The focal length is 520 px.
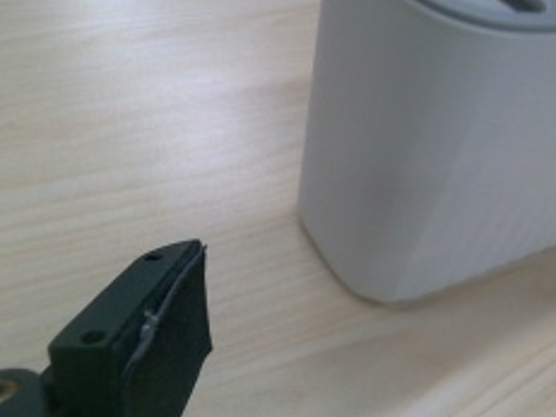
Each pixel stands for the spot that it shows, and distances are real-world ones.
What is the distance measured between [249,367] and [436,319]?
7.3cm

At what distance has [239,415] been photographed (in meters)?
0.159

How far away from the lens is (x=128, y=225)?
8.30 inches

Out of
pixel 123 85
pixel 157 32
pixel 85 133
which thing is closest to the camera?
pixel 85 133

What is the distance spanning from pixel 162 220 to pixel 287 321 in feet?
0.221

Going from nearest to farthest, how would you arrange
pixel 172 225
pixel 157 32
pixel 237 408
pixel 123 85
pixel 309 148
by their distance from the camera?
pixel 237 408
pixel 309 148
pixel 172 225
pixel 123 85
pixel 157 32

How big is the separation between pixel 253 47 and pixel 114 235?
0.548 feet

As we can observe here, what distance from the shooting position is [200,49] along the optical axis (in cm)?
31.5

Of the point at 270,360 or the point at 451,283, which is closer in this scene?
the point at 270,360

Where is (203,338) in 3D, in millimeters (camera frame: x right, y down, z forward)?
(-14, 24, 97)

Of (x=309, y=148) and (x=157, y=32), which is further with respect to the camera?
(x=157, y=32)

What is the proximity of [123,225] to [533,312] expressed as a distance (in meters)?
0.165

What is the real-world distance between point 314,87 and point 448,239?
0.068m

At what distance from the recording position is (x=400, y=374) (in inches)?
6.77

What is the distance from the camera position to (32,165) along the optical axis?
0.230m

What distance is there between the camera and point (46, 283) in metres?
0.188

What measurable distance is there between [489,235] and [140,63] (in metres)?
0.207

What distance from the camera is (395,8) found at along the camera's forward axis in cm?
12.4

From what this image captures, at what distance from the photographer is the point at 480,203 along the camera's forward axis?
16.1 centimetres

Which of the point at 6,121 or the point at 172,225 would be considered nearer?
the point at 172,225

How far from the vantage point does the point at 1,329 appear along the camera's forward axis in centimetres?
17.4

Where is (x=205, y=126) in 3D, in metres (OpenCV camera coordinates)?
(-0.034, -0.039, 0.262)

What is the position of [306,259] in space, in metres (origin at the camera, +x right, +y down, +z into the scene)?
(0.012, 0.020, 0.206)
